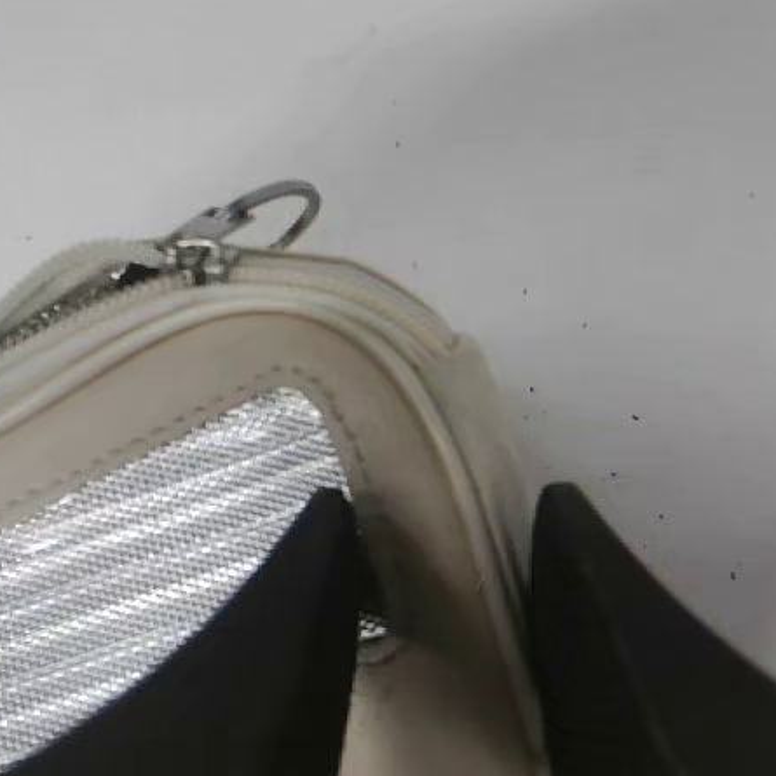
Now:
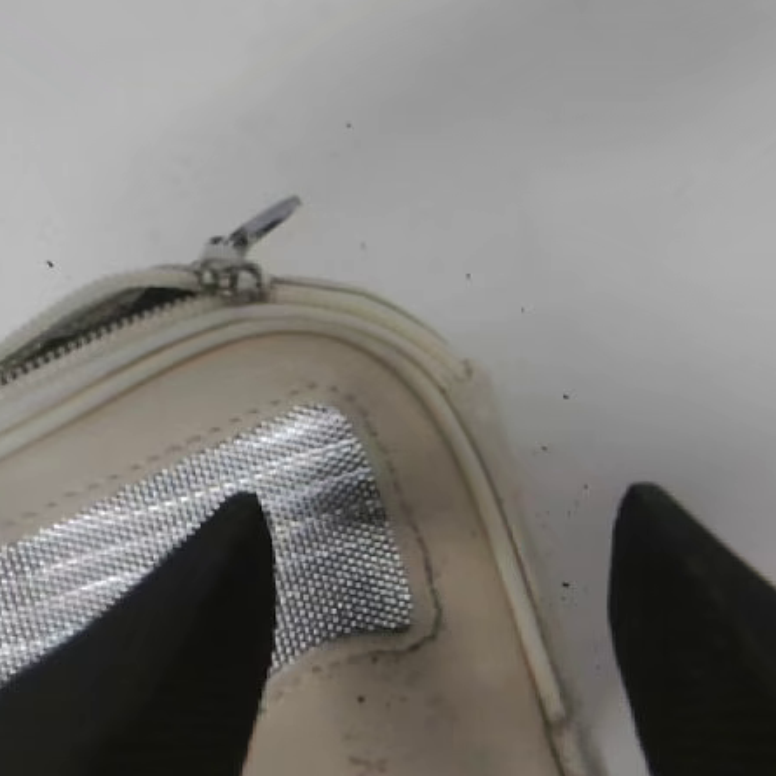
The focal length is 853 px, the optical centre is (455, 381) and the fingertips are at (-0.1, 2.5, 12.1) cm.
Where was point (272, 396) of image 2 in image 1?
[238, 381]
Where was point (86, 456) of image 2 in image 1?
[49, 449]
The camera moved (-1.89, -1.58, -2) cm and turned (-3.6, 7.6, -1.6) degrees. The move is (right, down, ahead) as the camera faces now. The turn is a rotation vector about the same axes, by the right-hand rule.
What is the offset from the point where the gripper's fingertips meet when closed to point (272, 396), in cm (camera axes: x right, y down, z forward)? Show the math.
Same point in image 1: (238, 381)
Lens distortion: small
Without the rotation = (238, 381) rotated by (3.6, -7.6, 1.6) degrees = (113, 318)
Parallax in x = 113 - 272 = -159 px
Pixels from centre = 113 - 455 = -342 px
Depth = (focal length × move right - pixels from centre × move ahead) / parallax = (853 × (-1.89) - (-342) × (-2)) / (-159) = (-1612.17 - 684) / (-159) = -2296.17 / (-159) = 14.4 cm
Right of the camera = (x - centre x) × depth / focal length = (272 - 455) × 14.4 / 853 = -3.1 cm
Down from the camera = (y - centre y) × depth / focal length = (396 - 381) × 14.4 / 853 = 0.3 cm
Offset = (right, down, depth) - fingertips = (-3.1, 0.3, 14.4) - (-0.1, 2.5, 12.1) = (-3.0, -2.2, 2.3) cm
Between the fingers? no
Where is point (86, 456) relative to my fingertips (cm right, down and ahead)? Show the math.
Same point in image 1: (49, 449)
Lens distortion: small
Without the rotation = (49, 449) rotated by (3.6, -7.6, 1.6) degrees = (-100, 385)
Parallax in x = -100 - 86 = -186 px
Pixels from centre = -100 - 455 = -555 px
Depth = (focal length × move right - pixels from centre × move ahead) / parallax = (853 × (-1.89) - (-555) × (-2)) / (-186) = (-1612.17 - 1110) / (-186) = -2722.17 / (-186) = 14.6 cm
Right of the camera = (x - centre x) × depth / focal length = (86 - 455) × 14.6 / 853 = -6.3 cm
Down from the camera = (y - centre y) × depth / focal length = (456 - 381) × 14.6 / 853 = 1.3 cm
Offset = (right, down, depth) - fingertips = (-6.3, 1.3, 14.6) - (-0.1, 2.5, 12.1) = (-6.2, -1.2, 2.5) cm
Between the fingers? no
